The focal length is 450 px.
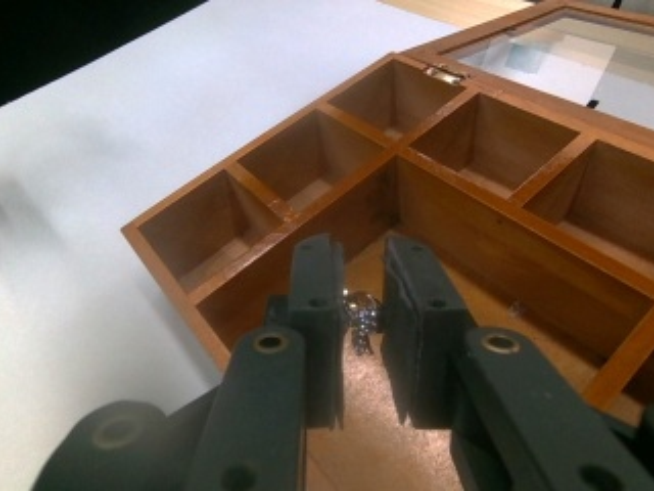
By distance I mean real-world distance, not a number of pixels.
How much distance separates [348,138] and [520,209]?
0.100 m

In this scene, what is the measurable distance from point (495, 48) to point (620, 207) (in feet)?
0.505

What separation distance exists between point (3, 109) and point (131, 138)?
18.7 cm

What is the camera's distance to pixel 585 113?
0.219 m

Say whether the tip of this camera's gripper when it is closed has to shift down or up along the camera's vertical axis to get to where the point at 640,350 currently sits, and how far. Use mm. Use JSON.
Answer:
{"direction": "down", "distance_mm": 27}

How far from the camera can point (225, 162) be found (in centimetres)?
23.5

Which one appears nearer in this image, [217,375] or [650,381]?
[650,381]

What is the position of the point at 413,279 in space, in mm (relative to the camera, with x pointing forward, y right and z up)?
(83, 16, -6)

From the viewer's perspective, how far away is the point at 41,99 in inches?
17.01

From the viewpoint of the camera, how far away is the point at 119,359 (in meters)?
0.232

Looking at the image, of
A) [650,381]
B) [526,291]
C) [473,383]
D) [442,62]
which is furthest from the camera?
[442,62]

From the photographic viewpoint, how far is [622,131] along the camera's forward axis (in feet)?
0.671

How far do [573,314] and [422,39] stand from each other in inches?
10.75

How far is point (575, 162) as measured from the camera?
19.8 cm

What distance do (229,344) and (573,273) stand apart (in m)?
0.151

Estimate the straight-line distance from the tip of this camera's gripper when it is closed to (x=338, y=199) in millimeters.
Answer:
97

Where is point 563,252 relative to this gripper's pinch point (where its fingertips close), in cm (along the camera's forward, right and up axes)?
(5.7, 8.3, 0.4)

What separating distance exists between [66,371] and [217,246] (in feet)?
0.341

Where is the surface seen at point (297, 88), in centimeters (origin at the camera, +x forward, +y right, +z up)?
(36.0, -2.4, 12.7)

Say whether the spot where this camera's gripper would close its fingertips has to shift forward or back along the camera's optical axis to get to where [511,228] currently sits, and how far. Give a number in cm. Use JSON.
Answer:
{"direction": "forward", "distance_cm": 7.2}

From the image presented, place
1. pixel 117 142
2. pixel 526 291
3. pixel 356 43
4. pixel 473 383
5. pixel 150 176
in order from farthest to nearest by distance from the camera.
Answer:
pixel 356 43 > pixel 117 142 > pixel 150 176 > pixel 526 291 > pixel 473 383

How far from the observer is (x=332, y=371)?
0.077 metres

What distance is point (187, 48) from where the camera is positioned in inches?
17.47

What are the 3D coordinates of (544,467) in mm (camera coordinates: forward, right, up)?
(47, 23, -24)

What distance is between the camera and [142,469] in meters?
0.052

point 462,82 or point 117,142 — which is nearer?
point 462,82

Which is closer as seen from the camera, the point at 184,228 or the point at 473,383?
the point at 473,383
